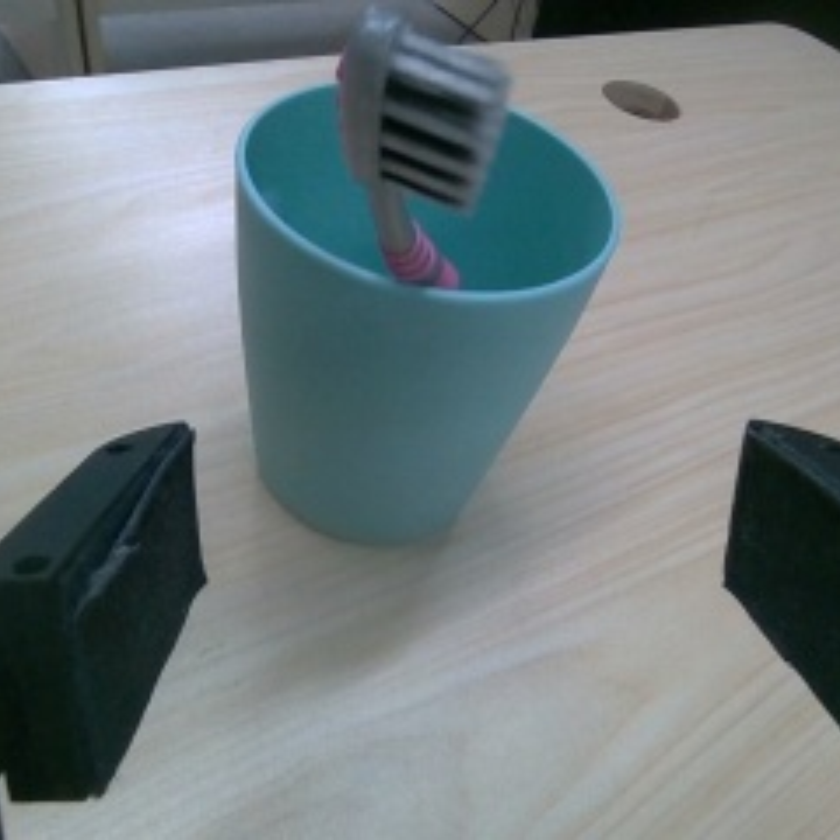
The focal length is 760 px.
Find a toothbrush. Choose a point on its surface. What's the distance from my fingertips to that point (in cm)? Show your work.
Where the fingertips would meet: pixel (454, 470), depth ~ 11.4 cm
Toothbrush: pixel (421, 92), depth ~ 8.2 cm
Ahead = object depth - fingertip depth = 8.2 - 11.4 = -3.2 cm
Right of the fingertips ~ -0.6 cm
Down from the fingertips ~ -4.3 cm
Distance = sqrt(ahead**2 + right**2 + down**2) = sqrt((-3.2)**2 + (-0.6)**2 + (-4.3)**2) = 5.4 cm
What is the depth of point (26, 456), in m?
0.220
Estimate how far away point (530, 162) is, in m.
0.198
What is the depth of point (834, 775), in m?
0.199
